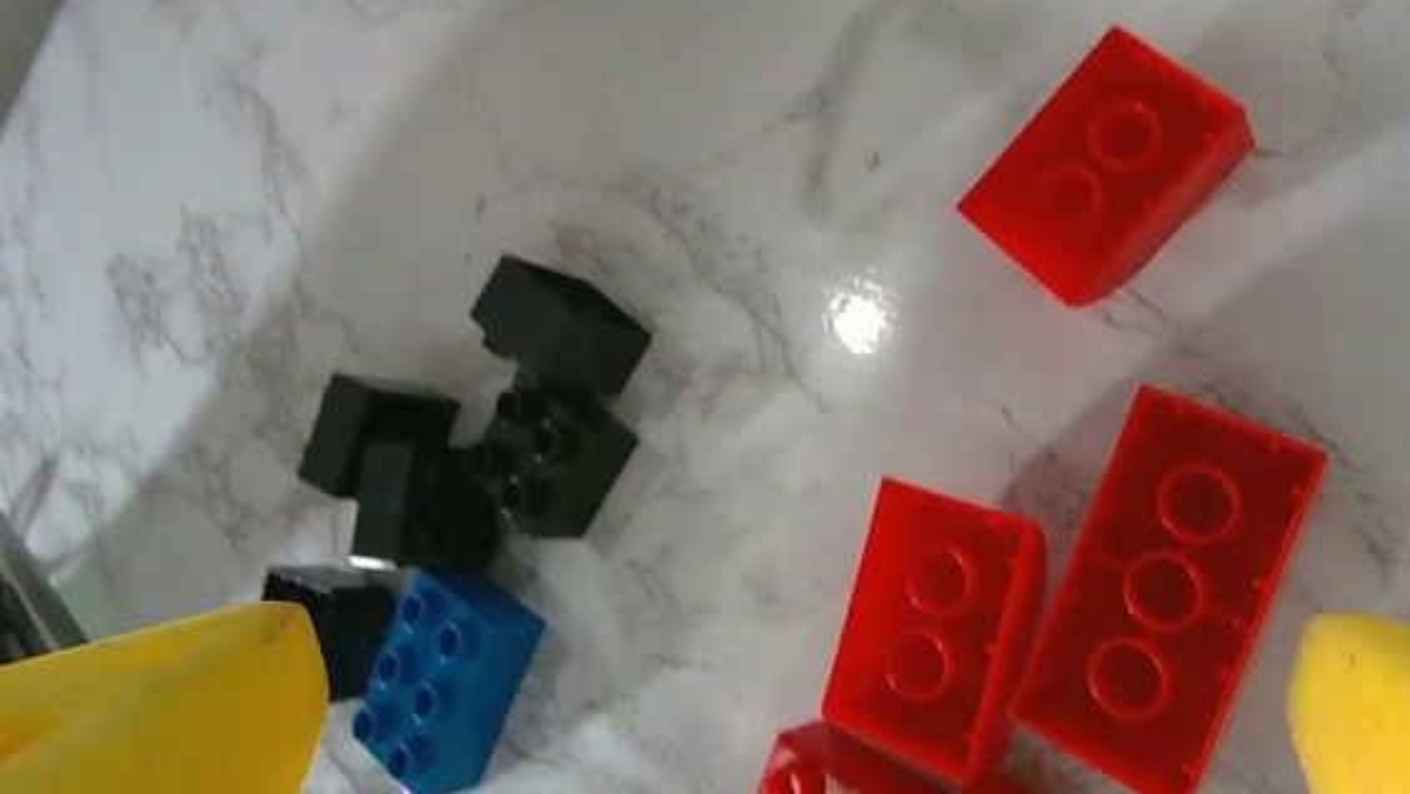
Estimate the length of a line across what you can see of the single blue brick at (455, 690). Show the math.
True size ≈ 3.7 cm
Opposite edges: (377, 658), (509, 713)
Size in the image = √((509 − 377)² + (713 − 658)²) = 143 px
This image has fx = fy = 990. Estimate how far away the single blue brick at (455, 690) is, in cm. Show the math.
Distance from the camera = focal length × true size / size in the image = 990 × 3.7 / 143 = 25.6 cm
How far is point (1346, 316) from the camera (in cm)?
18.1
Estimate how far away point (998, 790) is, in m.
0.182
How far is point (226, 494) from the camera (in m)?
0.338
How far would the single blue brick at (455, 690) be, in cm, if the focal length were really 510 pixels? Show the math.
Distance from the camera = focal length × true size / size in the image = 510 × 3.7 / 143 = 13.2 cm
